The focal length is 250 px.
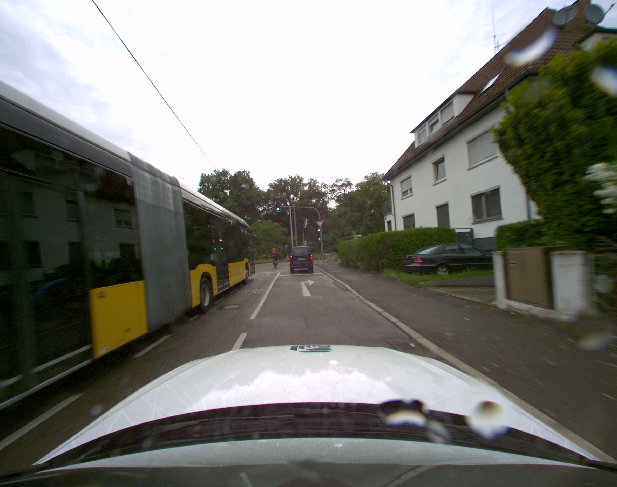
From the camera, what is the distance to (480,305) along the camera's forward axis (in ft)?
19.2

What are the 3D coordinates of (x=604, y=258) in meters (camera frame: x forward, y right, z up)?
(3.74, 4.40, -0.22)

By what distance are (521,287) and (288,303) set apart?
5431 mm

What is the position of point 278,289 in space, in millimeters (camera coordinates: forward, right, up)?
(10042, -1179, -1806)

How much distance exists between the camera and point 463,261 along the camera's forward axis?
33.1ft

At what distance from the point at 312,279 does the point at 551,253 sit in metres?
9.80

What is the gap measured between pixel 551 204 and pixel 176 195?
24.9 feet

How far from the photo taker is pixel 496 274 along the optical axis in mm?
5578

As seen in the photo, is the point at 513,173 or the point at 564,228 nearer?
the point at 564,228

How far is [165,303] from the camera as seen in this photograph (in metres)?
4.75

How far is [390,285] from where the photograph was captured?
30.8 ft

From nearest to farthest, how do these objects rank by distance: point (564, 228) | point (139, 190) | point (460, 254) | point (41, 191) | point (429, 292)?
1. point (41, 191)
2. point (139, 190)
3. point (564, 228)
4. point (429, 292)
5. point (460, 254)

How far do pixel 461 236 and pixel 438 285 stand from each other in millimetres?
5417

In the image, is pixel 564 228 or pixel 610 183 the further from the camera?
pixel 564 228

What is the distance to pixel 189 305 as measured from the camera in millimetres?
5680

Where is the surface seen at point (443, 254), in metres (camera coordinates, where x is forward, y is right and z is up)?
(10.17, 5.46, -0.43)

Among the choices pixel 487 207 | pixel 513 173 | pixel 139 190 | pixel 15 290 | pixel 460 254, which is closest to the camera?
pixel 15 290

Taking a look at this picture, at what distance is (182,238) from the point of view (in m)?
5.69

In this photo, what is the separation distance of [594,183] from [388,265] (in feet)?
29.4

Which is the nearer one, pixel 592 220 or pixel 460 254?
pixel 592 220

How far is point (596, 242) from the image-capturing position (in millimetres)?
4596

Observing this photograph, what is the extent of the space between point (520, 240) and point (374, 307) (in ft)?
11.5

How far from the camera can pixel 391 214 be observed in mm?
22404
